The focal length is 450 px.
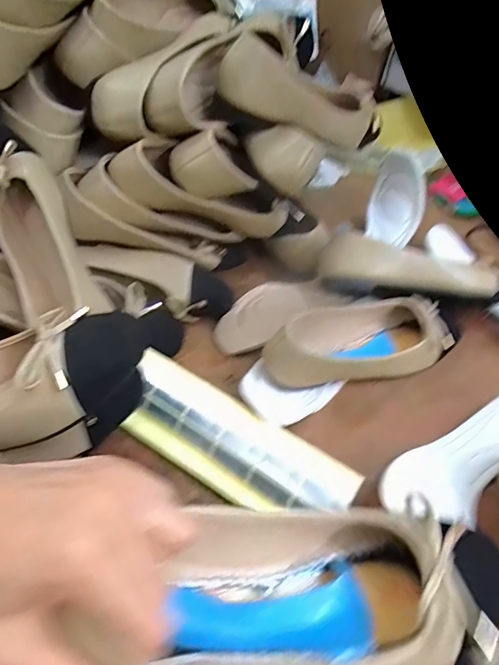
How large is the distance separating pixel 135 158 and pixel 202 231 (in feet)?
0.412

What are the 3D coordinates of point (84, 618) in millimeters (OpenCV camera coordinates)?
(-61, 107, 166)

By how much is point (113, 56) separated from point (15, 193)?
169 millimetres

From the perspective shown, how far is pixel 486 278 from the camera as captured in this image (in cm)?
49.5

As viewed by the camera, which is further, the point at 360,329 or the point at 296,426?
the point at 360,329

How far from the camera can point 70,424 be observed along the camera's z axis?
1.032 feet

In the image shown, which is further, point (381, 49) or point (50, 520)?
point (381, 49)

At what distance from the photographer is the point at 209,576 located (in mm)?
248

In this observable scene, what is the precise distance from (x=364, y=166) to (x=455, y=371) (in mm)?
469

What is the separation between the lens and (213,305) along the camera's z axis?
0.555m

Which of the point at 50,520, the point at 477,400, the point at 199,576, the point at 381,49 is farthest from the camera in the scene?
the point at 381,49

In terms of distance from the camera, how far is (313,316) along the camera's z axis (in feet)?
1.507

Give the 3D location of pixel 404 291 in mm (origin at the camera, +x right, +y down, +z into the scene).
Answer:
(176, -47, 508)

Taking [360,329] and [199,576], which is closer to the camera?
[199,576]

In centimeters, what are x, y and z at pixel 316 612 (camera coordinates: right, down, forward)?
(3.6, 15.1, 24.0)

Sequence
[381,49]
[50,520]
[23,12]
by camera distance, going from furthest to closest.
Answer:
[381,49] > [23,12] > [50,520]

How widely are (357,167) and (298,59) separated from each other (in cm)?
33.3

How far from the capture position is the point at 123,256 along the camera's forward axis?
499 mm

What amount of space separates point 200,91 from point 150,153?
8.7cm

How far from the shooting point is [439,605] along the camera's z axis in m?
0.223

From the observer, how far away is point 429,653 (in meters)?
0.217

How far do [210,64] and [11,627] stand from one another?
48.9 cm

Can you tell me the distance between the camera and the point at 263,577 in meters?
0.255
